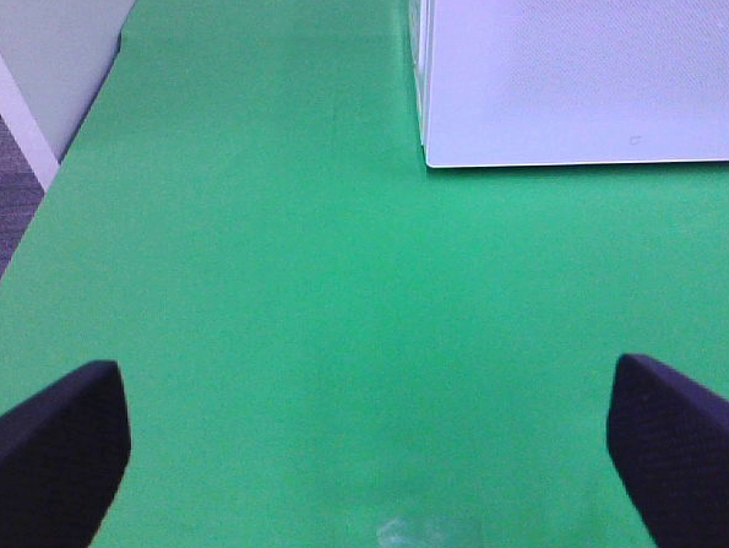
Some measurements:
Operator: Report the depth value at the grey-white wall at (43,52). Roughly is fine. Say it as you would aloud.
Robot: Fifty-eight centimetres.
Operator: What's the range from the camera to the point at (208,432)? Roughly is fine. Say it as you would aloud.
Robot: Forty centimetres.
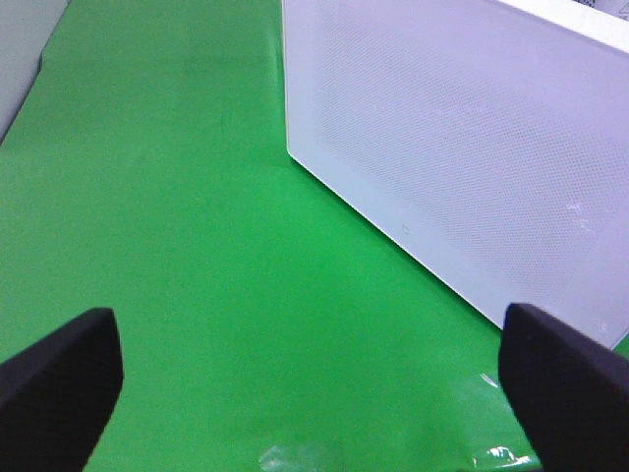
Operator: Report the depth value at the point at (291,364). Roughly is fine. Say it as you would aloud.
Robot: Thirty-nine centimetres.
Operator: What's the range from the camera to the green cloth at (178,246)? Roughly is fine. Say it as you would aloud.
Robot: Forty-seven centimetres.
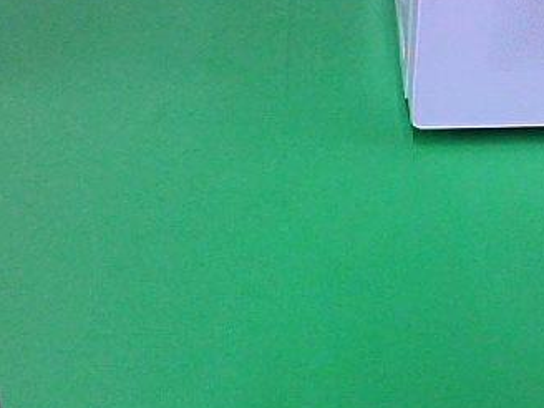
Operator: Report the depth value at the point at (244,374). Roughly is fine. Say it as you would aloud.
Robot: Forty-three centimetres.
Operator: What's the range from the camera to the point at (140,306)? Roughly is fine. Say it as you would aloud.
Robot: Forty-seven centimetres.
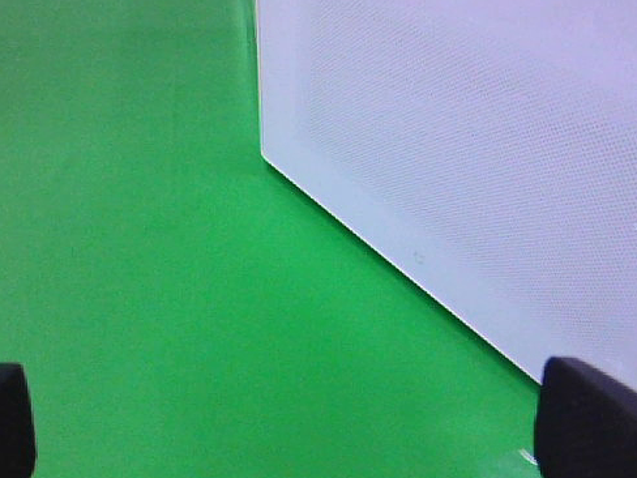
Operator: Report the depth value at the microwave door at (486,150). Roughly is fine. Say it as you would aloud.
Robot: Thirty-five centimetres.
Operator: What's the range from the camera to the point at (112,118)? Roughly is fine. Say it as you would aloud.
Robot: Sixty centimetres.
